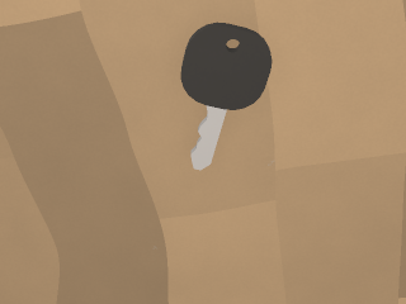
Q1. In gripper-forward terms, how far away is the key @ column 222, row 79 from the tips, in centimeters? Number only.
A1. 6.4

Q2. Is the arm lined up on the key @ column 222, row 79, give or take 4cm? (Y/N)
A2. Y

